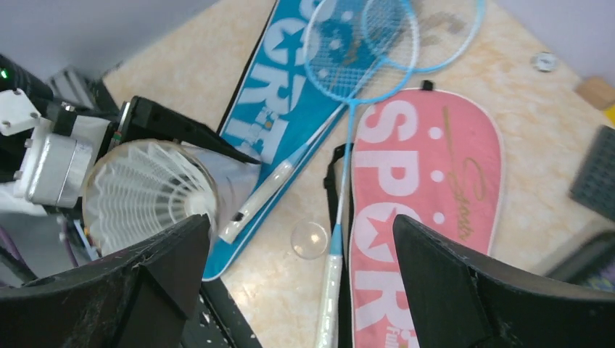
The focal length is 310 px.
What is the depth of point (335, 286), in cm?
47.4
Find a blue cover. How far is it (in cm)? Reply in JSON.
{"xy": [278, 114], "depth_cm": 55.8}
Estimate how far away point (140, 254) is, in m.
0.092
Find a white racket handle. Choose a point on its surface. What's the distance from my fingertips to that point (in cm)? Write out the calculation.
Where the fingertips would meet: at (299, 219), depth ≈ 14.9 cm
White racket handle: at (278, 177), depth ≈ 52.1 cm
Ahead = object depth - fingertip depth = 52.1 - 14.9 = 37.2 cm
Right of the fingertips ≈ -4.4 cm
Down from the fingertips ≈ -1.9 cm
Distance = √(ahead² + right² + down²) = √(37.2² + (-4.4)² + (-1.9)²) = 37.5 cm
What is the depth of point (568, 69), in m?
0.547
